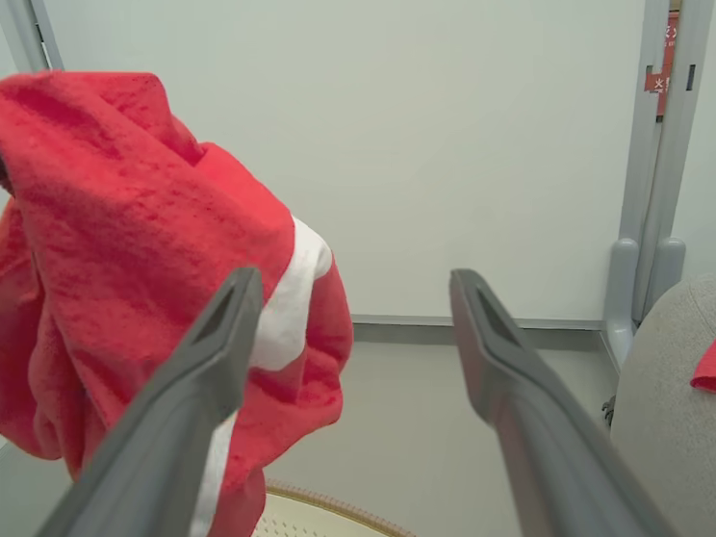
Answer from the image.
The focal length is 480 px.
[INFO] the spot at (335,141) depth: 0.787 m
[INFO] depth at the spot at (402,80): 0.722 m
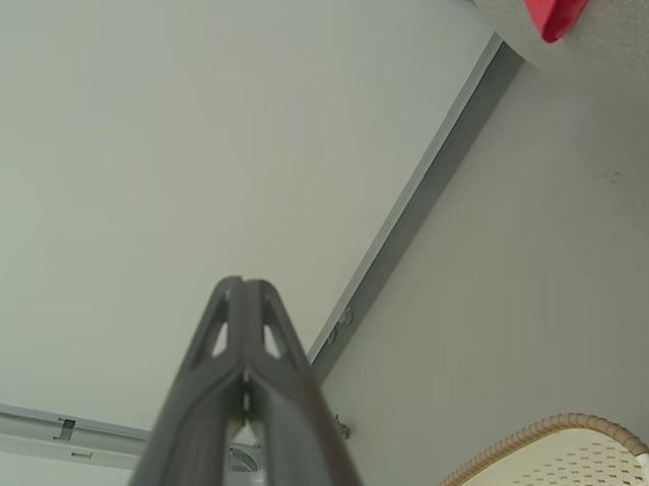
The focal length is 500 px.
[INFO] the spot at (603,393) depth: 0.561 m
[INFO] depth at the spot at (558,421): 0.413 m
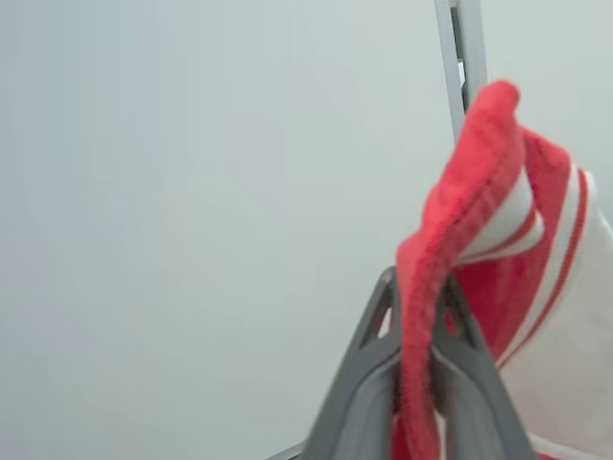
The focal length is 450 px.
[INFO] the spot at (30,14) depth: 0.588 m
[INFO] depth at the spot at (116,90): 0.627 m
